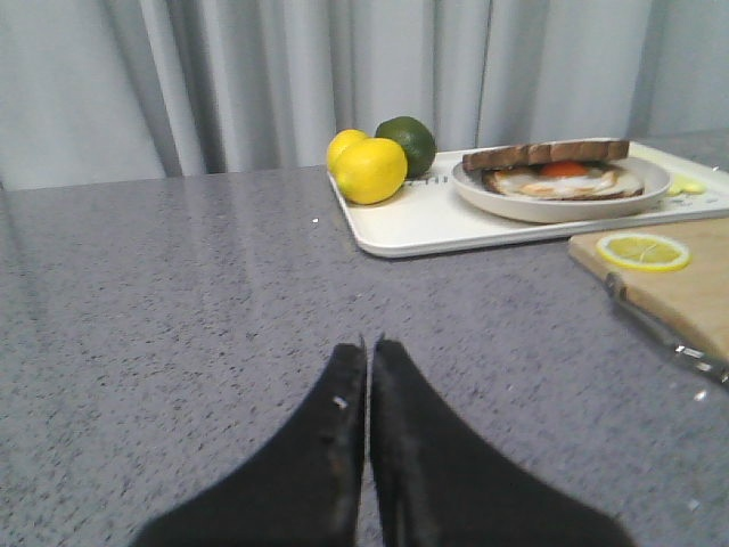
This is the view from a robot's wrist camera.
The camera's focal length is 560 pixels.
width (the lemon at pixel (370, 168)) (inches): 3.0
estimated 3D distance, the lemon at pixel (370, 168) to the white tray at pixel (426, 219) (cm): 7.3
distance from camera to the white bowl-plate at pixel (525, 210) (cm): 47.0
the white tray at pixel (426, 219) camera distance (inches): 20.5
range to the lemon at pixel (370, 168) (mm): 535
